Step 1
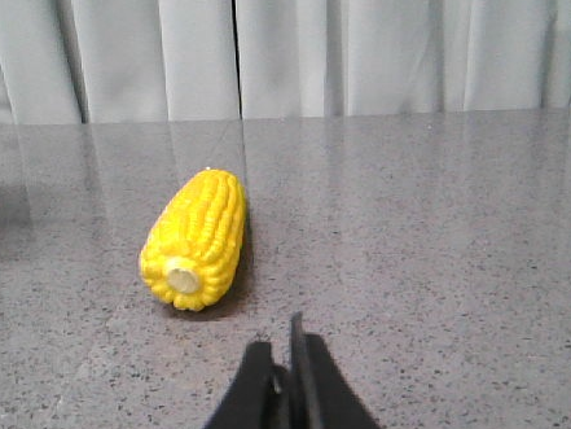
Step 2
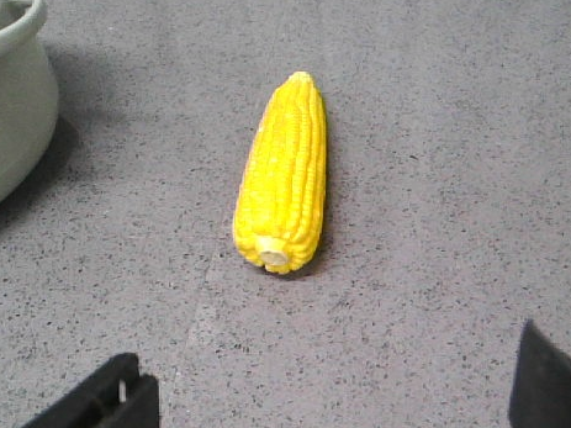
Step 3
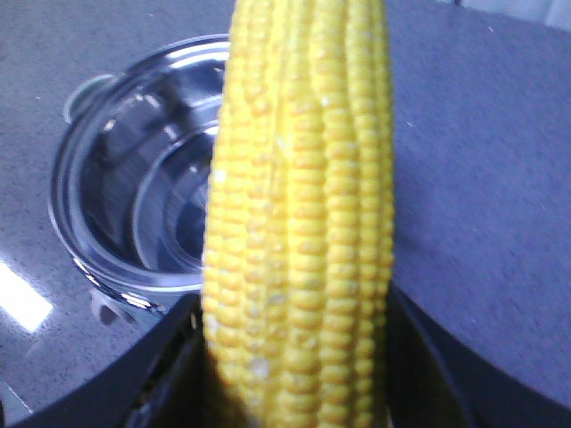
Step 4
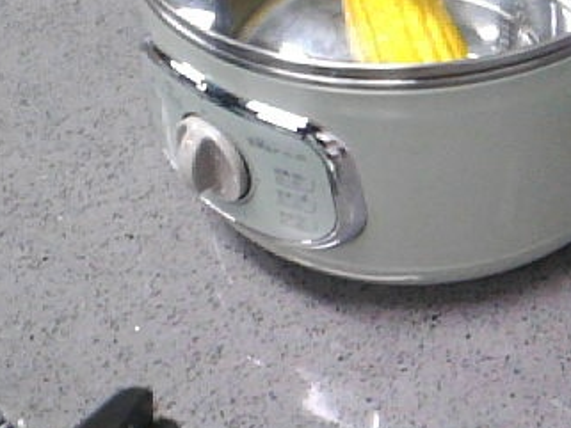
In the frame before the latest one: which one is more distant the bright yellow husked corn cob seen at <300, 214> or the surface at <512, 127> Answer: Comparing how far the bright yellow husked corn cob seen at <300, 214> and the surface at <512, 127> are from the camera, the farther is the surface at <512, 127>.
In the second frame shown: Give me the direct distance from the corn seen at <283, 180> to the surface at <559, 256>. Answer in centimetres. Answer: The actual distance between the corn seen at <283, 180> and the surface at <559, 256> is close to 17 cm.
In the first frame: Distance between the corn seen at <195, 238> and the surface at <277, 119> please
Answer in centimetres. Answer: Measured point to point, the corn seen at <195, 238> and the surface at <277, 119> are 46 cm apart.
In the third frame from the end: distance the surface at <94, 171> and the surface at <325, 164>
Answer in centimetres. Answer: As the crow flies, the surface at <94, 171> to the surface at <325, 164> is 17 cm.
